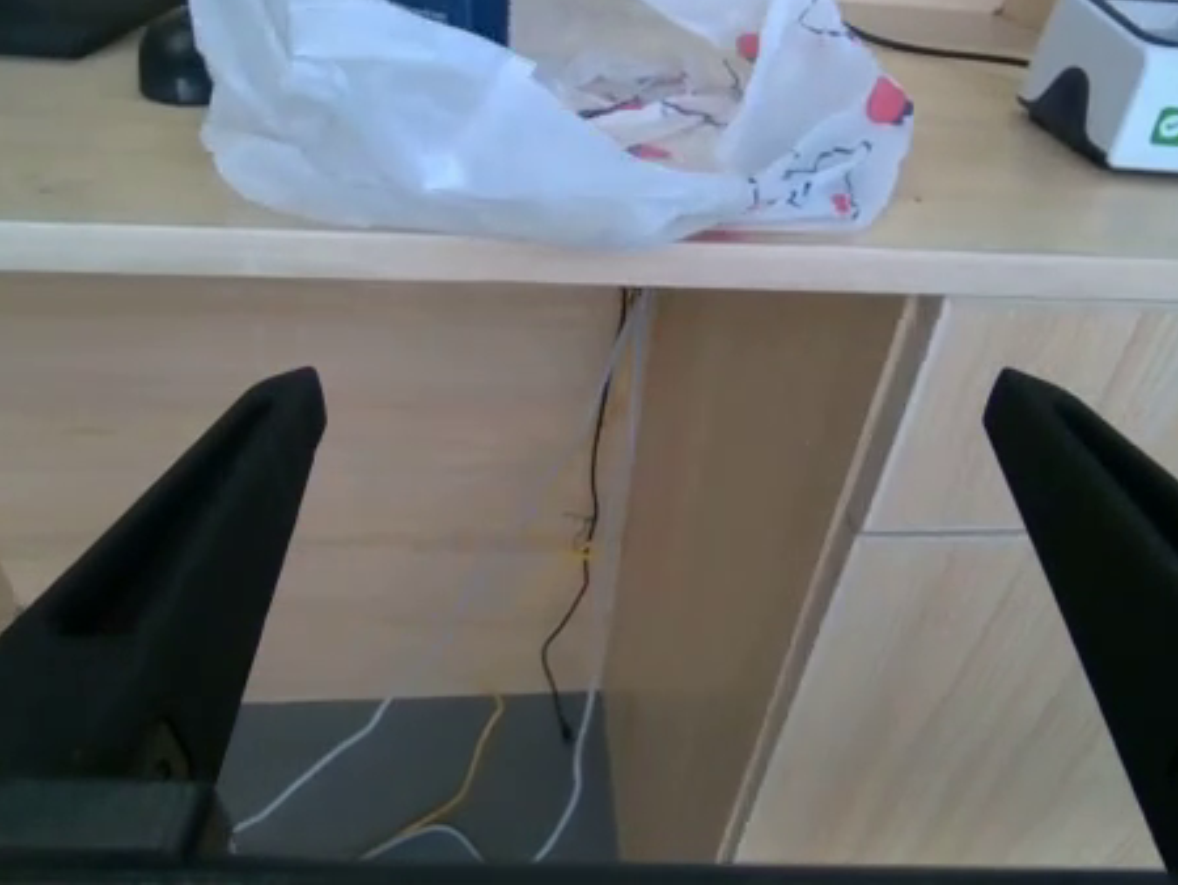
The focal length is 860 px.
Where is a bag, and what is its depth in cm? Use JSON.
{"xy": [695, 111], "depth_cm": 42.8}
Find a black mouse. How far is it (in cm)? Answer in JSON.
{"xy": [176, 85], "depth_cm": 40.6}
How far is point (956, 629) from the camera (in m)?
0.480
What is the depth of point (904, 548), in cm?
43.6
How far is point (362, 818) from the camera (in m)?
1.092
